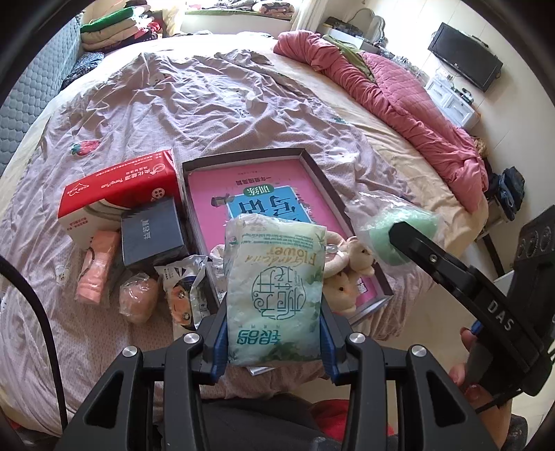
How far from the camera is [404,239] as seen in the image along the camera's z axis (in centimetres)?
12.4

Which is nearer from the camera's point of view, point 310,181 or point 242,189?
point 242,189

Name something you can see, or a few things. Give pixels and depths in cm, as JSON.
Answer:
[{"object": "red tissue box", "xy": [121, 187], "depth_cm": 19.5}, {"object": "plush rabbit", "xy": [347, 274], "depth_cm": 25.2}, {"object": "pale green tissue pack", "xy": [274, 291], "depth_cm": 9.4}, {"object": "small packet", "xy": [184, 295], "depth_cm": 20.3}, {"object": "wrapped peach ball", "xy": [135, 298], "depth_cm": 17.5}, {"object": "pink quilt", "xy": [409, 97], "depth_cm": 59.2}]

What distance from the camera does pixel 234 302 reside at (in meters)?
0.09

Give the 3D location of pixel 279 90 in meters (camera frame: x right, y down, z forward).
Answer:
(0.012, -0.460, 0.525)

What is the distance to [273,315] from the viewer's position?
0.09 m

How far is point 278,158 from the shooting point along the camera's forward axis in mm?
364

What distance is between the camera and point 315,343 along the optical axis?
0.09m

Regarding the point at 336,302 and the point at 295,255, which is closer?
the point at 295,255

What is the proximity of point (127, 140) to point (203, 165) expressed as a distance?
20.5 cm

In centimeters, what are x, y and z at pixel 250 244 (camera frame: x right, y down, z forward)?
(-1.2, 0.1, 10.0)

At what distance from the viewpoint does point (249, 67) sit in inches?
21.19

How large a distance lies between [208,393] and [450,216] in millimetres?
699

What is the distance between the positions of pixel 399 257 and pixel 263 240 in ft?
0.33

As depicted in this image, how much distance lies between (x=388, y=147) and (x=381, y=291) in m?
0.49

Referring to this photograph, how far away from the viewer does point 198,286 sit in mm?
214

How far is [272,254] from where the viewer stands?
9.9cm

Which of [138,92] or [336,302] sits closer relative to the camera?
[336,302]
